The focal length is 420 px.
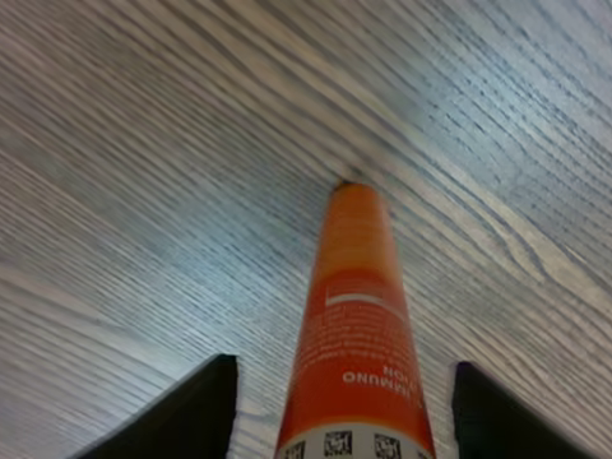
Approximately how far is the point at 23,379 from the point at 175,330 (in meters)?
0.096

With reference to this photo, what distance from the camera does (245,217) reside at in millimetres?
183

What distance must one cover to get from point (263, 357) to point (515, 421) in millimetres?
163

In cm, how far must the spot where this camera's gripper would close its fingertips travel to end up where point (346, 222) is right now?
5.5

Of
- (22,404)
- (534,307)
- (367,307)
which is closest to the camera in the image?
(367,307)

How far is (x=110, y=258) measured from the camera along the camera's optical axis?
199mm

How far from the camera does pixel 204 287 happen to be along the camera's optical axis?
0.199 metres

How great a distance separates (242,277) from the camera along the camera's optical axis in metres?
0.195

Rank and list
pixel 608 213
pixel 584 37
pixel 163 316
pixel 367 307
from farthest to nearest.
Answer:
1. pixel 163 316
2. pixel 608 213
3. pixel 584 37
4. pixel 367 307

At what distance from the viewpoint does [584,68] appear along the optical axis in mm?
143

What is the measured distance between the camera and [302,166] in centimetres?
17.1

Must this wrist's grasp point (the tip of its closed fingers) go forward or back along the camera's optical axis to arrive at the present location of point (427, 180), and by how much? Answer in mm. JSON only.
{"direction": "forward", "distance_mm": 72}

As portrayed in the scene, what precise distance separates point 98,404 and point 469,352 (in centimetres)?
20.2

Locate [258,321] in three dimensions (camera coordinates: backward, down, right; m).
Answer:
(-0.203, 0.045, -0.023)

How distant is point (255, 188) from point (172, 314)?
0.259 ft

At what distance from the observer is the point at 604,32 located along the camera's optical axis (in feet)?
0.454

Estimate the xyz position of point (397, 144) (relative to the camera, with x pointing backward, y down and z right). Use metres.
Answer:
(-0.163, -0.034, 0.036)

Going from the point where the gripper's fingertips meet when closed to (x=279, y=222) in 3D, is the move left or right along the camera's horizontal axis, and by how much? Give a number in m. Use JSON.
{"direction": "left", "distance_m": 0.019}

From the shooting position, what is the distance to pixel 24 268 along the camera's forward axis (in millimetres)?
207

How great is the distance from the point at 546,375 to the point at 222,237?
17.2cm

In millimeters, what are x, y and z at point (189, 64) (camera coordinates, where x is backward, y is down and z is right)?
(-161, -63, -44)

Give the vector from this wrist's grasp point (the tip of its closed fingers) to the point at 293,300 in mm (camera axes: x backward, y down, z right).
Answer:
(-101, -1, -13)

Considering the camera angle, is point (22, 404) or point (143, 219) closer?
point (143, 219)

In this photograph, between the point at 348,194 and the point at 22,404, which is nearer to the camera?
the point at 348,194

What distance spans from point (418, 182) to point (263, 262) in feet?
0.254

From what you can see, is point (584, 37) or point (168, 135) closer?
point (584, 37)

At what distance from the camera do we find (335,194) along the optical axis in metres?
0.168
